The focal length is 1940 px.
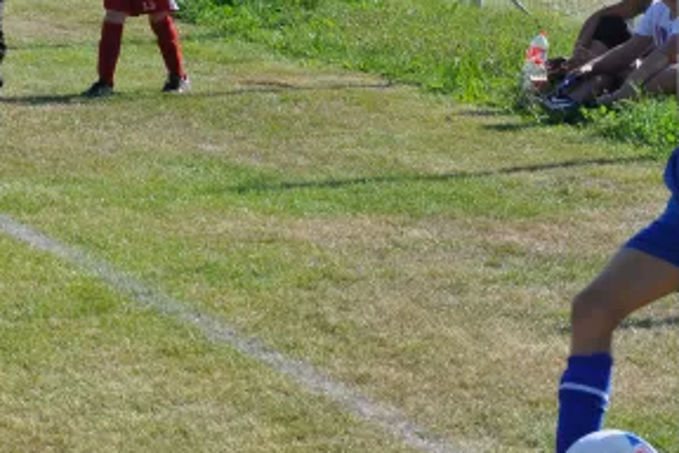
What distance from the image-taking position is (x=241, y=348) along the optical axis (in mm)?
6807

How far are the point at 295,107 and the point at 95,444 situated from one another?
6905 mm

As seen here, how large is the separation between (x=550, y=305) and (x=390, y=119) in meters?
4.60

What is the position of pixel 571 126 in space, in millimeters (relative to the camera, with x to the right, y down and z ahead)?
(1437, -620, 11949)

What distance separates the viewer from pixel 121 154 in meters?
10.6

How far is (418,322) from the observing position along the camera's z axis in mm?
7299

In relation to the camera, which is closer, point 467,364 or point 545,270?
point 467,364

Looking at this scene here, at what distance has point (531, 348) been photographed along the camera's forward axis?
6.96 metres

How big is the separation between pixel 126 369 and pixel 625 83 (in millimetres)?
6174

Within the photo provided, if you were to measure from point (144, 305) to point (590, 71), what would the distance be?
544 centimetres

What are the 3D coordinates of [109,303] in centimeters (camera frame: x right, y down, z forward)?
(-87, 29, 737)

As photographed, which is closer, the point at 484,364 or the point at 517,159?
the point at 484,364

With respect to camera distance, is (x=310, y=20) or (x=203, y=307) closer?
(x=203, y=307)

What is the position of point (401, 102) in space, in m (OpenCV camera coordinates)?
(0.41, -0.82, 12.78)

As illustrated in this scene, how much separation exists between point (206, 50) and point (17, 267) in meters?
7.28

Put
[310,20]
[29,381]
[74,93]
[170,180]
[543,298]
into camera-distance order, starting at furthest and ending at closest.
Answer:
1. [310,20]
2. [74,93]
3. [170,180]
4. [543,298]
5. [29,381]

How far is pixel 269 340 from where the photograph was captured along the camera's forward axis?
22.7ft

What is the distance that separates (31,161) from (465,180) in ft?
7.56

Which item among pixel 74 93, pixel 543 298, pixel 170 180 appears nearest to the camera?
pixel 543 298

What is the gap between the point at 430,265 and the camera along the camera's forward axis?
27.1 feet

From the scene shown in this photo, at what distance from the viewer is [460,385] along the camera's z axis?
21.3 feet

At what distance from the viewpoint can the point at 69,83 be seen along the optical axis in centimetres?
1310

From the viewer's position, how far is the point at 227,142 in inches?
438
